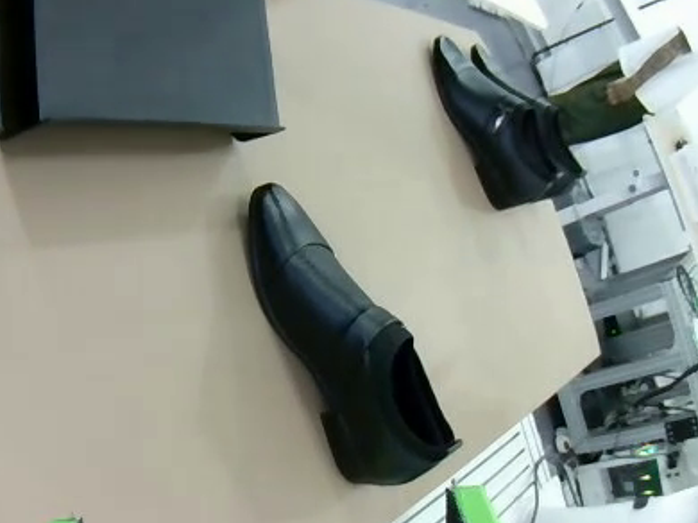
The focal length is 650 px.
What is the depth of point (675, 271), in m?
2.261
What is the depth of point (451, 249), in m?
0.759
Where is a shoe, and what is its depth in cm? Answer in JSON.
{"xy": [387, 427], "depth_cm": 48.5}
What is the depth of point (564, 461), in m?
2.679
